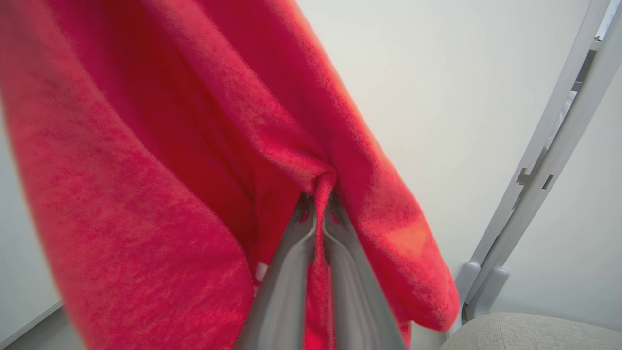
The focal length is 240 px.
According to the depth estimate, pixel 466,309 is 0.689 meters from the camera.
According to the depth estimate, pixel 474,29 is 0.444 meters from the camera.
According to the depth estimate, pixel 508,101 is 0.482 meters from the camera.
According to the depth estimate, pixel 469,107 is 0.508 meters from the camera.
